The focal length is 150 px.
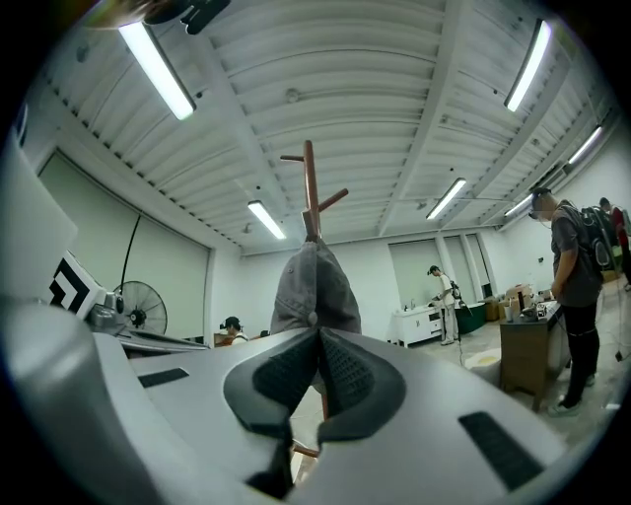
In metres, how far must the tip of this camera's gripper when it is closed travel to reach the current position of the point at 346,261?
4.994

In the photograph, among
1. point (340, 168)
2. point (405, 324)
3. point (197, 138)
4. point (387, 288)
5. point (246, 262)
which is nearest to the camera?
point (197, 138)

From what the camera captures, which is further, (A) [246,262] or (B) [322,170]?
(A) [246,262]

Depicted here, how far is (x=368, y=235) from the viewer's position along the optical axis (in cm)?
486.4

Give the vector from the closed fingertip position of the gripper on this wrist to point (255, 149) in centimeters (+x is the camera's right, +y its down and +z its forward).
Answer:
(-86.1, -154.0, 169.2)

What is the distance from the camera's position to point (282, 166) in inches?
92.30

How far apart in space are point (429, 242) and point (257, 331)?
7002mm

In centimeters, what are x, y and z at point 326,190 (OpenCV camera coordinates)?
(21.9, -133.4, 304.3)

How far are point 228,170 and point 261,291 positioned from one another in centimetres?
388.0

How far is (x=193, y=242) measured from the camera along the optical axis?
11.713 feet

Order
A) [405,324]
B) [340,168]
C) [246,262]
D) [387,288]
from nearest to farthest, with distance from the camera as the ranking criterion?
[340,168] → [405,324] → [387,288] → [246,262]

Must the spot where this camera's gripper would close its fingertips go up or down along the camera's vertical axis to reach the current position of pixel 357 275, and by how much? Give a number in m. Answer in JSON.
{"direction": "down", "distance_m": 0.684}

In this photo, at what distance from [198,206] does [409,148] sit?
14.936 feet

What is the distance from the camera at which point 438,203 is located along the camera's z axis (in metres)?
2.911

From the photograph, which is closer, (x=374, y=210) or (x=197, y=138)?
(x=197, y=138)

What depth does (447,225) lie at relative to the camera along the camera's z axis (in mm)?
4349

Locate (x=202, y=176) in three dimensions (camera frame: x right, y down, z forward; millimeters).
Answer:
(-2109, -1433, 2189)

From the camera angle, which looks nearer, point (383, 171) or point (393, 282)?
point (383, 171)

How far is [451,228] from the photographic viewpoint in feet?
15.413

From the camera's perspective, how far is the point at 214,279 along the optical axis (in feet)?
12.892

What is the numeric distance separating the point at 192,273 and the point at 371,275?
544.2cm

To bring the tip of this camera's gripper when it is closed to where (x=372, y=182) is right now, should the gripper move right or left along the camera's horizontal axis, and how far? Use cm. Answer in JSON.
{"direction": "right", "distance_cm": 118.2}

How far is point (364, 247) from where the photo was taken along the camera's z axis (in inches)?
199.39

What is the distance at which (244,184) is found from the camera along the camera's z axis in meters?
2.617

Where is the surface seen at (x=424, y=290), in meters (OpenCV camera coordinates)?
(3.712, 1.279, 4.419)

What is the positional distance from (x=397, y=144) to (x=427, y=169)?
99.1cm

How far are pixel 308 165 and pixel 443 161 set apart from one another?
341.3 centimetres
